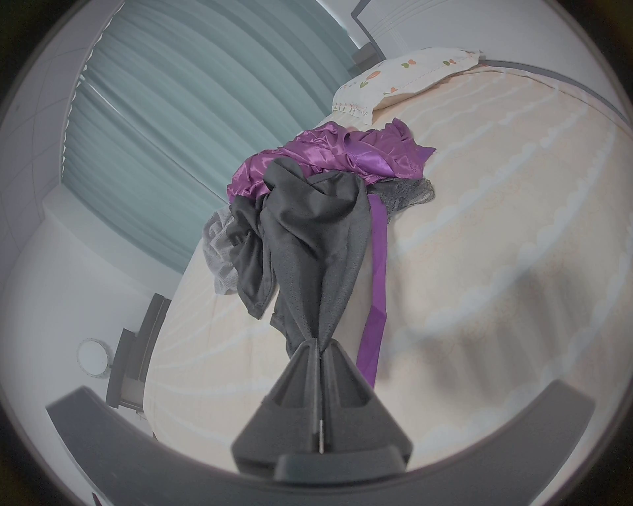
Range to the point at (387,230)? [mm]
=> 172 mm
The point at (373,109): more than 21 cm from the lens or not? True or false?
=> true
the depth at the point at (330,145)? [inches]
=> 9.0 in
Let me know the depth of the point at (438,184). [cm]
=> 15.7 cm
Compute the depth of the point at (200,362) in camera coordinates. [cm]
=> 28.2 cm
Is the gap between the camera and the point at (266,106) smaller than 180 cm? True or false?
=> true
